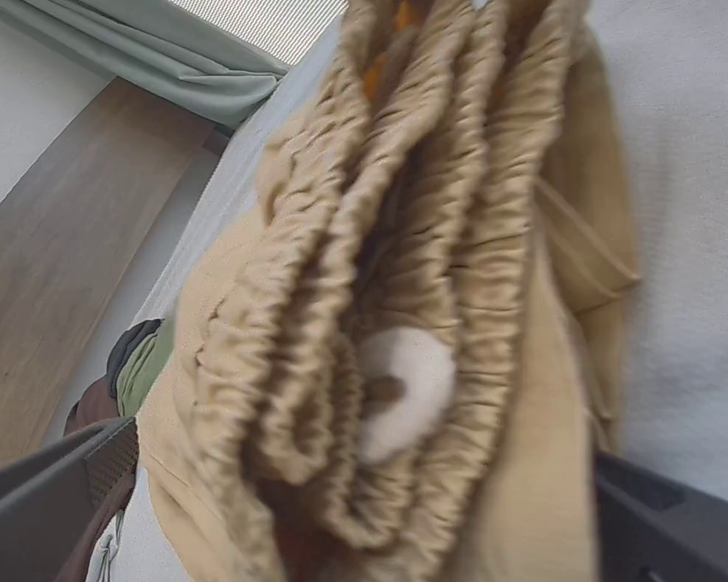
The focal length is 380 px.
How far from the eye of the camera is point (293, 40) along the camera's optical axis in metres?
0.96

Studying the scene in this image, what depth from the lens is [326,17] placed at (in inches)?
35.42

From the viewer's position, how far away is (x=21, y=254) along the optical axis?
28.06 inches

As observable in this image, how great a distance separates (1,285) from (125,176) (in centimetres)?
46.1

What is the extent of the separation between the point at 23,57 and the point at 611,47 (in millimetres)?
1560

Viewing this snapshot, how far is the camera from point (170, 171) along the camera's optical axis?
1.03 m

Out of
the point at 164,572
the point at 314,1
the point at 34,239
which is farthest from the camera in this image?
the point at 314,1

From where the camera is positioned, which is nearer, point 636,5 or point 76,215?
point 636,5

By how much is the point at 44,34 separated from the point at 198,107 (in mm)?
659

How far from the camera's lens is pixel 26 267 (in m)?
0.71

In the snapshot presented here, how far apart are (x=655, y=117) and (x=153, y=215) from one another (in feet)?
3.69

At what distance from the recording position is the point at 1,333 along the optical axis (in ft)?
2.13

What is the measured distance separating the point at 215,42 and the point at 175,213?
0.53 meters

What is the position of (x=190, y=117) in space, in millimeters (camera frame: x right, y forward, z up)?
(-582, 1120, 578)

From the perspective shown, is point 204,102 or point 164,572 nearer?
point 164,572

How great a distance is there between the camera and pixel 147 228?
949mm

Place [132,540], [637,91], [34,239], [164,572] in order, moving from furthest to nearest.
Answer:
[34,239]
[132,540]
[164,572]
[637,91]

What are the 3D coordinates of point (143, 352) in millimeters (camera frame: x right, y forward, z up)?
(-243, 386, -75)

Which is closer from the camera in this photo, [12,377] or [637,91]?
[637,91]

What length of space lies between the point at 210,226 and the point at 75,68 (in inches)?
40.44

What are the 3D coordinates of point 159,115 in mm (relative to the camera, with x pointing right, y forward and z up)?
(-662, 1047, 562)

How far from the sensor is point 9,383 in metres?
0.64

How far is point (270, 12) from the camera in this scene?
89.2 cm
